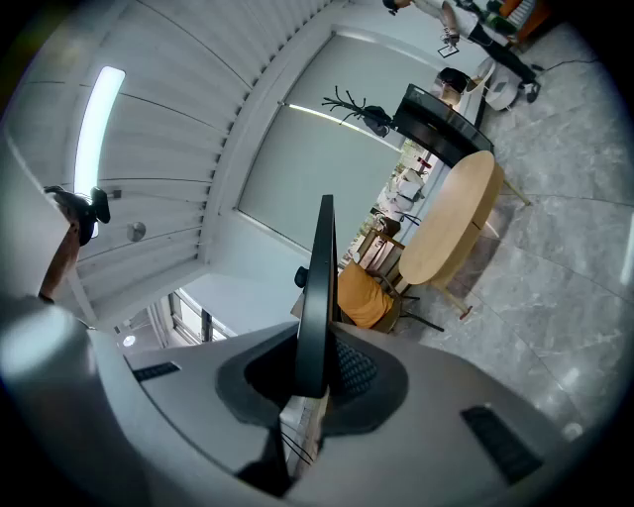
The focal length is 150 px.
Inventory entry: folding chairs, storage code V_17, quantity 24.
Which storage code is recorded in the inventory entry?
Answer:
The code is V_17.
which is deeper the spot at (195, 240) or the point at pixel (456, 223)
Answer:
the spot at (195, 240)
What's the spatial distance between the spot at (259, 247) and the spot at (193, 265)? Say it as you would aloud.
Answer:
one hundred twenty-nine centimetres
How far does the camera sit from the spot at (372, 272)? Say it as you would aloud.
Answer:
one hundred thirteen centimetres
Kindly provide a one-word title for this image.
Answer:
Interior
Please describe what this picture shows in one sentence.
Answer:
A tilted wide-angle view shows a bright room with a light wooden table, an orange cushion on a chair, large window blinds and a grey tiled floor, with part of a person visible at the top and the gripper in the foreground.
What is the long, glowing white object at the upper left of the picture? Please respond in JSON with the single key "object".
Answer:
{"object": "ceiling light"}
